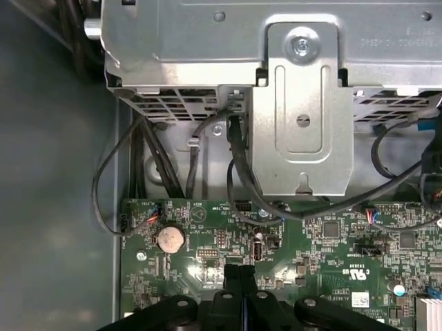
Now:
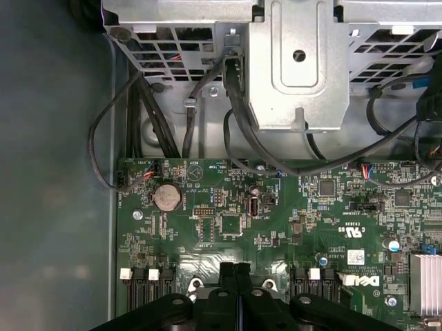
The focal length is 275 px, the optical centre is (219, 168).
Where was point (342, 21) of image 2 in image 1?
[346, 84]
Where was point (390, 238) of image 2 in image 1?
[395, 281]
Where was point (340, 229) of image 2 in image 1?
[344, 271]
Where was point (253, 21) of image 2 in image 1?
[256, 85]
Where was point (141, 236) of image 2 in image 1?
[145, 277]
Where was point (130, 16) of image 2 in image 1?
[134, 80]
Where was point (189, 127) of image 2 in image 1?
[192, 166]
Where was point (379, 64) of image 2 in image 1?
[384, 111]
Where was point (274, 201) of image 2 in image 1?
[278, 244]
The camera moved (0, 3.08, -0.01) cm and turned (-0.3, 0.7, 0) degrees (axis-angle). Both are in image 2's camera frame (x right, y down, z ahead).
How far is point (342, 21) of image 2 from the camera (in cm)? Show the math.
Match in image 1: (346, 84)
Lens distortion: small
Corrected for the turn = (346, 84) rotated by (0.3, -0.7, 0) degrees = (342, 83)
Disparity in y = 83 - 21 = 62 px
Pixels from centre = 83 - 168 = -85 px
Depth = (focal length * move down - pixels from centre * move ahead) / disparity = (275 * 3.08 - (-85) * (-0.01)) / 62 = (847 - 0.85) / 62 = 846.15 / 62 = 13.6 cm
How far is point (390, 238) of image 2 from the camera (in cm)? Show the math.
Match in image 1: (395, 281)
Lens distortion: small
Corrected for the turn = (395, 281) rotated by (0.3, -0.7, 0) degrees = (390, 278)
Disparity in y = 278 - 238 = 40 px
Pixels from centre = 278 - 168 = 110 px
Depth = (focal length * move down - pixels from centre * move ahead) / disparity = (275 * 3.08 - 110 * (-0.01)) / 40 = (847 - (-1.1)) / 40 = 848.1 / 40 = 21.2 cm
